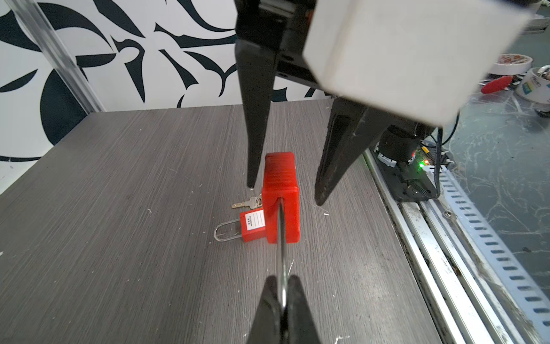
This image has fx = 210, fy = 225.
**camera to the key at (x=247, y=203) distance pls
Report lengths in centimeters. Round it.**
37 cm

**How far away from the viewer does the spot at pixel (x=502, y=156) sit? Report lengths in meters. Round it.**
0.39 m

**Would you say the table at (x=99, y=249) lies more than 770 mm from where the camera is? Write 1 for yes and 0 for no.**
0

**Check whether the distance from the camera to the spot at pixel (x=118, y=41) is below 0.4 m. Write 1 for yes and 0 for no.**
0

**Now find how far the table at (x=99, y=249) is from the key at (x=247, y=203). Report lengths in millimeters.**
228 mm

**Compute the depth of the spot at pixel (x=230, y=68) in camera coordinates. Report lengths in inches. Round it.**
24 in

